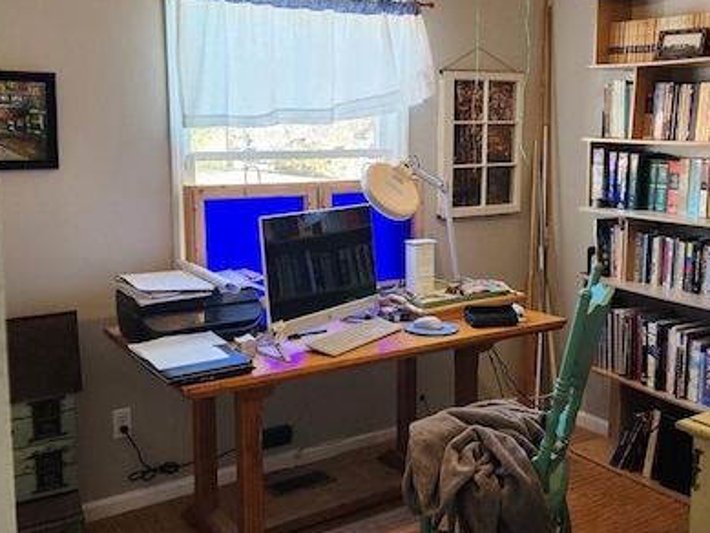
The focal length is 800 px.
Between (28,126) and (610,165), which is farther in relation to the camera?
(610,165)

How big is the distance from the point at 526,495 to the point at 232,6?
207 centimetres

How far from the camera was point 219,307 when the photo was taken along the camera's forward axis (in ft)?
9.30

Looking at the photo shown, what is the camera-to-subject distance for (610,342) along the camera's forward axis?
3593 millimetres

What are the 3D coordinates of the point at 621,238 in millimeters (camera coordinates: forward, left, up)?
(3586, -1200, 129)

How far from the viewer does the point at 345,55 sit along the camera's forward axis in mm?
3357

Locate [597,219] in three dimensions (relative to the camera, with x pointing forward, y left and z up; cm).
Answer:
(373, -114, 22)

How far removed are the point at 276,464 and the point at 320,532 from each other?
0.56m

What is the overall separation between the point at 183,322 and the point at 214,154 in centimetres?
81

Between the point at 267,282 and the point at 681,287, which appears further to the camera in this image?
the point at 681,287

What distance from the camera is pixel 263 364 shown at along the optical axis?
258 centimetres

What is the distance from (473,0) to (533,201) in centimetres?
105

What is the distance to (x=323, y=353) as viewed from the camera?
2670mm

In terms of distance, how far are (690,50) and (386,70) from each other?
125cm

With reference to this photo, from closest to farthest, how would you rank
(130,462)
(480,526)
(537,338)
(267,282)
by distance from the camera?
(480,526)
(267,282)
(130,462)
(537,338)

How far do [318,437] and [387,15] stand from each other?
6.21 feet

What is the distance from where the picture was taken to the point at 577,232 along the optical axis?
13.1 feet

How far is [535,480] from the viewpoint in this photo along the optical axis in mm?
2257

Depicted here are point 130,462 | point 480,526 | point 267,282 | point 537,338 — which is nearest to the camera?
point 480,526

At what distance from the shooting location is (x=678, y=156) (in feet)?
11.7

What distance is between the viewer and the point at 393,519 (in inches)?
122

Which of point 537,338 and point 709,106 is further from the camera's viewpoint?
point 537,338

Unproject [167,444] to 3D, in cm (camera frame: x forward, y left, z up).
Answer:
(324, 76, -72)
